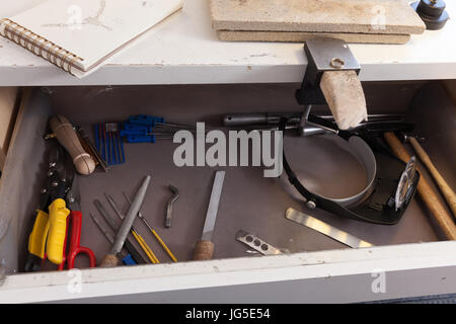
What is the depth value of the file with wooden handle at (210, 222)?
97.2 centimeters
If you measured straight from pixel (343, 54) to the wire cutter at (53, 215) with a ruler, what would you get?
50.1 centimeters
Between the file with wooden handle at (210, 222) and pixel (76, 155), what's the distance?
25.8 centimeters
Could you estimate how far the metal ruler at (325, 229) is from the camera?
97.5 centimeters
